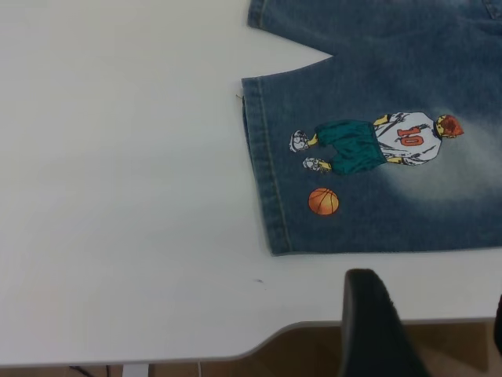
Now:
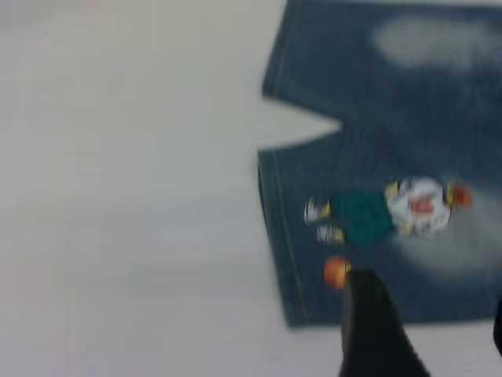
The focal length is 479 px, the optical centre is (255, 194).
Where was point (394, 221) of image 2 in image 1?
[382, 152]
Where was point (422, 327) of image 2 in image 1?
[405, 255]
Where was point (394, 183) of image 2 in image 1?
[384, 113]
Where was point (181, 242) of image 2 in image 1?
[160, 170]
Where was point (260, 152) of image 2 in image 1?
[244, 80]
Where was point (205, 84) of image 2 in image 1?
[187, 8]
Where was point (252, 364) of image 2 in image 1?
[233, 290]
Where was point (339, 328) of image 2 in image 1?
[323, 255]
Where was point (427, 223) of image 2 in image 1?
[416, 154]
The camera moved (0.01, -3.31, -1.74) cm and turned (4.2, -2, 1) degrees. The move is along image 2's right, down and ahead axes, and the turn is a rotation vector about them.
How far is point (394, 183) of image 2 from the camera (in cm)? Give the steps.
Match in image 1: (384, 113)
Lens distortion: small
With the camera's turn undone = (384, 113) rotated by (-4.2, 2, -1) degrees = (400, 146)
Parallax in y = 146 - 183 = -37 px
Pixels from centre = 146 - 194 = -48 px
Depth = (focal length * move down - pixels from centre * move ahead) / parallax = (479 * (-3.31) - (-48) * (-1.74)) / (-37) = (-1585.49 - 83.52) / (-37) = -1669.01 / (-37) = 45.1 cm
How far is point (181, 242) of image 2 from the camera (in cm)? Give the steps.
Match in image 1: (160, 170)
Lens distortion: small
With the camera's turn undone = (160, 170) rotated by (-4.2, 2, -1) degrees = (177, 207)
Parallax in y = 207 - 242 = -35 px
Pixels from centre = 207 - 194 = 13 px
Depth = (focal length * move down - pixels from centre * move ahead) / parallax = (479 * (-3.31) - 13 * (-1.74)) / (-35) = (-1585.49 - (-22.62)) / (-35) = -1562.87 / (-35) = 44.7 cm
